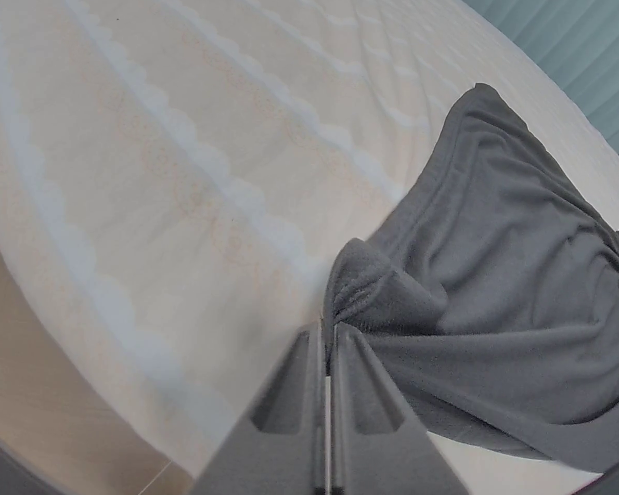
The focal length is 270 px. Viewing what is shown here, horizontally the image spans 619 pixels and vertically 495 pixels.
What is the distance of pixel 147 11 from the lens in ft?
0.495

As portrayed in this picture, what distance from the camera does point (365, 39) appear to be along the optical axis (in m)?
0.234

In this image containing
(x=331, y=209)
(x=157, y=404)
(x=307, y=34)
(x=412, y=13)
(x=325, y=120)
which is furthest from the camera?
(x=412, y=13)

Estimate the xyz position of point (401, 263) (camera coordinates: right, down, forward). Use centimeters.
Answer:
(4.7, 0.9, 13.6)

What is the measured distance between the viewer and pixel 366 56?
0.218 metres

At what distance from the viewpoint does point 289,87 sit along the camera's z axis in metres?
0.170

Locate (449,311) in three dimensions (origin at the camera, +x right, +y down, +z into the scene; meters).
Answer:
(0.074, 0.037, 0.136)

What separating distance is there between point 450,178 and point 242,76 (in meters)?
0.170

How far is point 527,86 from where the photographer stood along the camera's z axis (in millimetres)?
444

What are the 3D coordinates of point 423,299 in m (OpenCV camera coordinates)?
(0.054, 0.027, 0.125)

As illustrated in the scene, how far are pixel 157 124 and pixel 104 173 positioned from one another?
4.0 cm

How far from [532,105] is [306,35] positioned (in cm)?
49.5

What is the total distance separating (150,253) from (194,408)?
2.60 inches

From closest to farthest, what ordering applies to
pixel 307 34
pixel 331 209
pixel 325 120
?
pixel 331 209 < pixel 325 120 < pixel 307 34

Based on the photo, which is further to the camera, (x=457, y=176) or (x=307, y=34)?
(x=307, y=34)

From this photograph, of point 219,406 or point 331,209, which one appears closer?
point 219,406

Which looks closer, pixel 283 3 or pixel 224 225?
pixel 224 225

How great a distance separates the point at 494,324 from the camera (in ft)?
0.468

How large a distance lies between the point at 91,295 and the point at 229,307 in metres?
0.059

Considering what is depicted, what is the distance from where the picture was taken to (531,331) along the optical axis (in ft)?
0.485

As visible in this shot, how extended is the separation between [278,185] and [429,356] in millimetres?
117

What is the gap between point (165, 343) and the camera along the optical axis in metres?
0.103

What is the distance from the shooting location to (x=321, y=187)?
0.149 m
